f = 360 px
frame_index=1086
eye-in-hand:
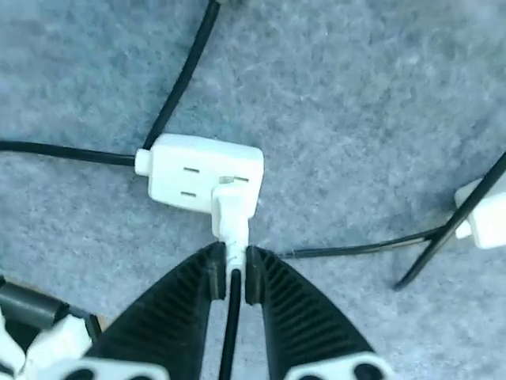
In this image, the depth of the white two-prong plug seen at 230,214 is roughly 13.8 cm.
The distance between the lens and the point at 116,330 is 8.5 cm.
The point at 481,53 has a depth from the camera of 14.8 cm.
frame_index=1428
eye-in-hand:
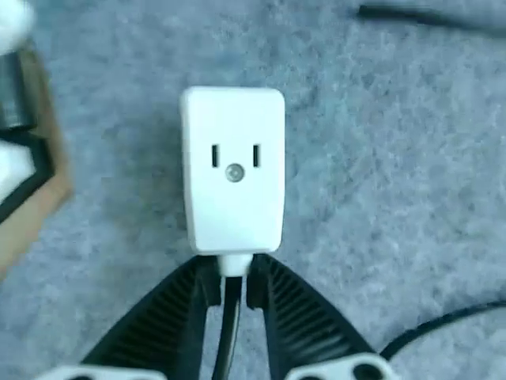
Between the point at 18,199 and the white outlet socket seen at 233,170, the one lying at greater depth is the point at 18,199.
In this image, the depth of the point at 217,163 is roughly 10.2 cm.
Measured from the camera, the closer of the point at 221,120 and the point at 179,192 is the point at 221,120.
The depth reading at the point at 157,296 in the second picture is 9.9 cm.
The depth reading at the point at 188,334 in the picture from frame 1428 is 8.9 cm.
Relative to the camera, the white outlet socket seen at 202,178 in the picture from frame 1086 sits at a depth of 15.8 cm.
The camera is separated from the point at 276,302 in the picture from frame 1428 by 10.0 cm.
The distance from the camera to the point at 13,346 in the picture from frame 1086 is 20.2 cm.
